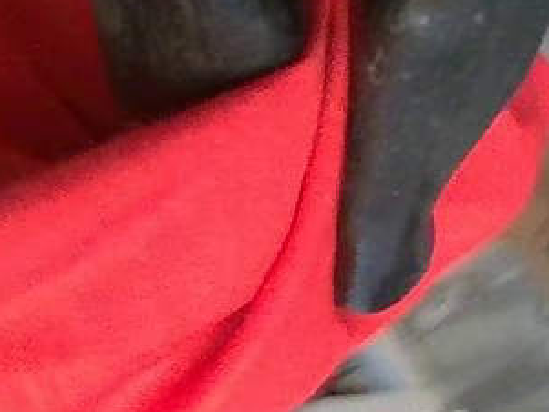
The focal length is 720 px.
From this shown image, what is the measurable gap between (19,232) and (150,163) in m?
0.012

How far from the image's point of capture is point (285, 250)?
6.8cm

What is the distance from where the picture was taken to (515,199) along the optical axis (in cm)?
10.6

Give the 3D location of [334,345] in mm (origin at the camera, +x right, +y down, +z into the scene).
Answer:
(7, 17, 85)

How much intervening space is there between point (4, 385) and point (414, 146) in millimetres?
47

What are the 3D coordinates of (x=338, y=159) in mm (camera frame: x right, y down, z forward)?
(5, -4, 65)

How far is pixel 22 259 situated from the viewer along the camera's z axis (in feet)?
0.197

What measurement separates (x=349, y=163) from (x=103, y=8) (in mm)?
24

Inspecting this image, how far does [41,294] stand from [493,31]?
0.044m

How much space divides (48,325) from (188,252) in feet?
0.052

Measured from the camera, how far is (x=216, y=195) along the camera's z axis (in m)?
0.062

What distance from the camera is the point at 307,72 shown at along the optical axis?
61 millimetres

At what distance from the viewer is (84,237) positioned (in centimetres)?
6.0

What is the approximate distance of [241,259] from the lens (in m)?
0.067

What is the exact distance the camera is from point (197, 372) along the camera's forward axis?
0.240 feet

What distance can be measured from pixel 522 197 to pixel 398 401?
870 millimetres

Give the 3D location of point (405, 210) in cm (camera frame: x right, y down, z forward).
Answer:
(1.2, 0.1, 6.8)

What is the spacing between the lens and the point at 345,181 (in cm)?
6.6
